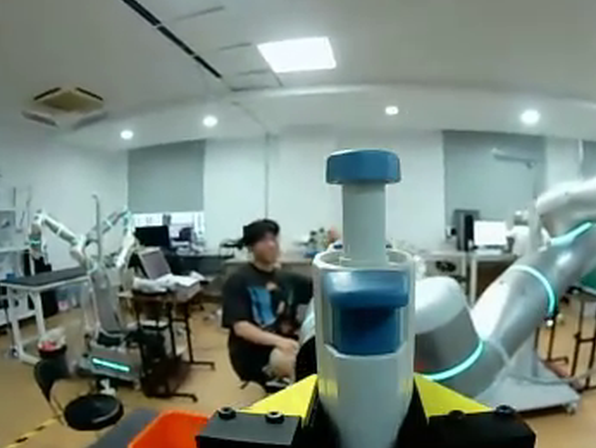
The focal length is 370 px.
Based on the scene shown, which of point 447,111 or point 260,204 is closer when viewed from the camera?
point 447,111

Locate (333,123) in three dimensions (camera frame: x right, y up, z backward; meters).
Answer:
(0.461, 1.399, -4.934)

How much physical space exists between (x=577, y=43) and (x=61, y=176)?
6344 mm

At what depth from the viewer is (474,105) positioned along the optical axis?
150.47 inches

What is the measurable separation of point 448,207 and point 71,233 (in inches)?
185.94

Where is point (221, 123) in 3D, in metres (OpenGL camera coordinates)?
(-1.071, 1.361, -4.793)

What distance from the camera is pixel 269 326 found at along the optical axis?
205.5cm

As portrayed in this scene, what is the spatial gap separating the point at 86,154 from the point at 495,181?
6.405 meters

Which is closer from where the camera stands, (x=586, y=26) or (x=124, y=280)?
(x=586, y=26)

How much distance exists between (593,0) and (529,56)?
1057mm

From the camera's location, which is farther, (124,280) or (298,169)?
(298,169)

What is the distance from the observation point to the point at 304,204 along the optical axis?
17.495 ft

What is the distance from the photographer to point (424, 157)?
506.0 centimetres

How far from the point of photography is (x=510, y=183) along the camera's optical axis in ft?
15.862

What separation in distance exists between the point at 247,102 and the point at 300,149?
59.62 inches

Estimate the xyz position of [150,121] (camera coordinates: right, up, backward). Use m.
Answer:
(-1.963, 1.330, -4.401)

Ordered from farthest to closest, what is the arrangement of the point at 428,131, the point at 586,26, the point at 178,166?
the point at 178,166
the point at 428,131
the point at 586,26

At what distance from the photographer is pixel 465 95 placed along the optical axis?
11.498 ft

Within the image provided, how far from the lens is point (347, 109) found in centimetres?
432.8

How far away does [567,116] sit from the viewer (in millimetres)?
3597

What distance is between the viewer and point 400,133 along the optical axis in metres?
5.101

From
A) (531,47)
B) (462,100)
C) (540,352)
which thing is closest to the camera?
(531,47)

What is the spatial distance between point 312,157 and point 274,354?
3803mm
